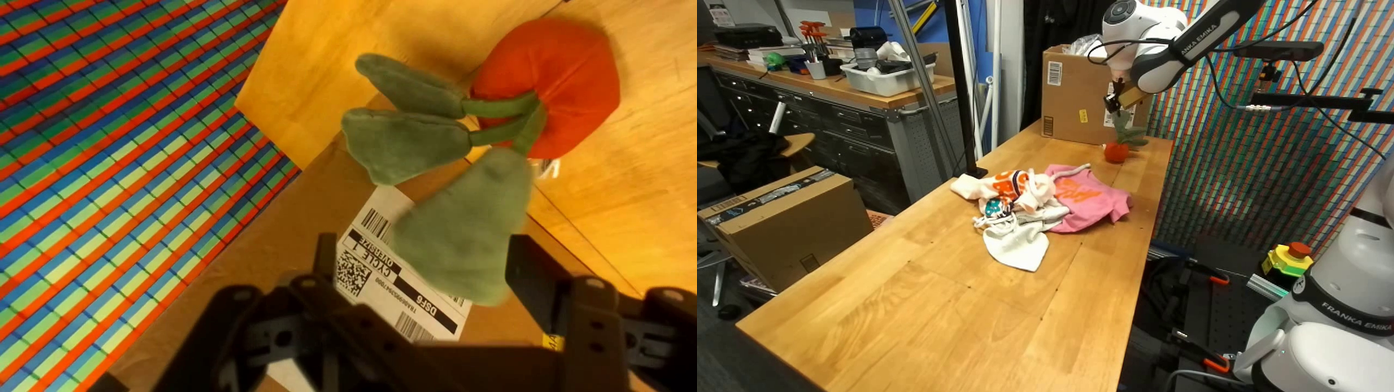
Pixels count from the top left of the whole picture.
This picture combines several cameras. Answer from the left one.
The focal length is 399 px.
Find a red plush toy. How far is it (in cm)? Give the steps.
Location: (561, 81)
Edges: (507, 34), (598, 127)
Size in pixels = √((598 − 507)² + (127 − 34)²) = 130 px
True size ≈ 7.9 cm
Depth = focal length × true size / size in pixels = 399 × 7.9 / 130 = 24.2 cm
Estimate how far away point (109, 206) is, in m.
0.592
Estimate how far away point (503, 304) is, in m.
0.294
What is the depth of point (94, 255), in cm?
56.4
